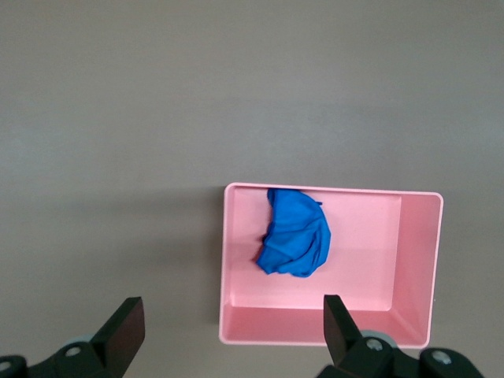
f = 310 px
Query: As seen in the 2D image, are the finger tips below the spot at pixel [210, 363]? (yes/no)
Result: No
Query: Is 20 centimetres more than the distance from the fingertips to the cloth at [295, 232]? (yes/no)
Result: No
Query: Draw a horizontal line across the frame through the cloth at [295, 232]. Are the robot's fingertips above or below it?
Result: Below
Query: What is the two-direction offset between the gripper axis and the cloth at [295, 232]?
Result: Right by 8.4 centimetres; down by 5.1 centimetres
